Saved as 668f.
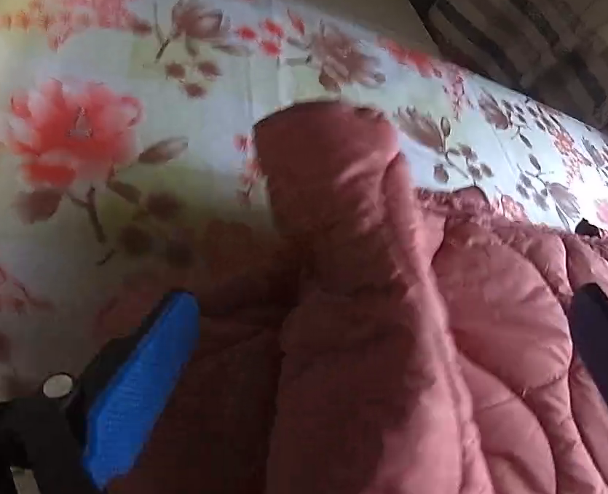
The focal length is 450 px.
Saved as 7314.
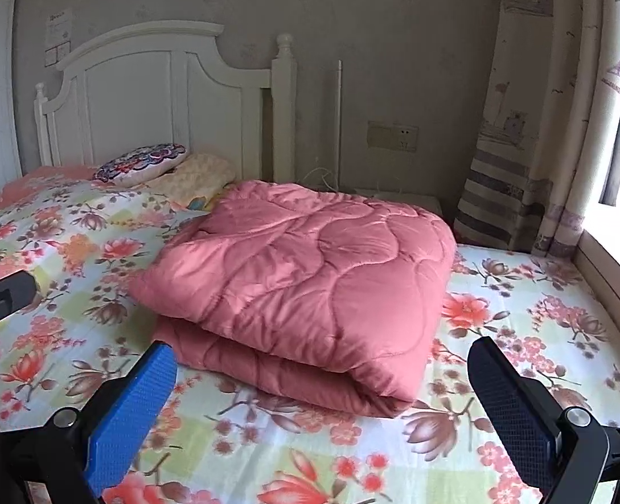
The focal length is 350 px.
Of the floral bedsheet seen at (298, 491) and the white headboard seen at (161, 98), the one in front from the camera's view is the floral bedsheet.
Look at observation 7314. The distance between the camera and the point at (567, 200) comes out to 19.5 inches.
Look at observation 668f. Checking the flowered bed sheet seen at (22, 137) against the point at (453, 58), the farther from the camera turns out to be the point at (453, 58).
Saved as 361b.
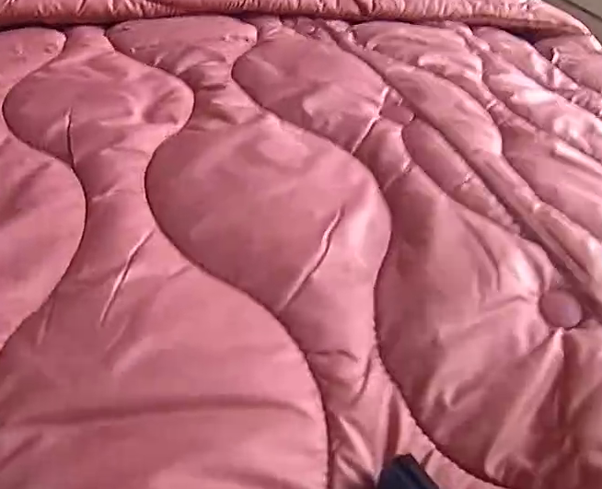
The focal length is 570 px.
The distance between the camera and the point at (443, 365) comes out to 5.4 inches.
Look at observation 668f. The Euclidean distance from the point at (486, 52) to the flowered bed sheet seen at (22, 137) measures 35.7 inches.
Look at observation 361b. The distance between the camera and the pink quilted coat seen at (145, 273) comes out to 5.6 inches.
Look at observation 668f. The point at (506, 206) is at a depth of 13.6 inches.
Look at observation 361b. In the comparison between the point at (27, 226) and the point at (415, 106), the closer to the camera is the point at (27, 226).
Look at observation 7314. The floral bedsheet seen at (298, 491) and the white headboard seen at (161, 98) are 57.3 inches apart.
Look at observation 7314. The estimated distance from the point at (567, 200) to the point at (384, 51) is 33.1 inches.
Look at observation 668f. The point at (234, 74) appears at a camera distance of 11.1 inches.
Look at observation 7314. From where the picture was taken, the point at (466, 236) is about 37.0 inches away.
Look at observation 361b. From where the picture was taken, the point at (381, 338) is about 5.6 inches away.
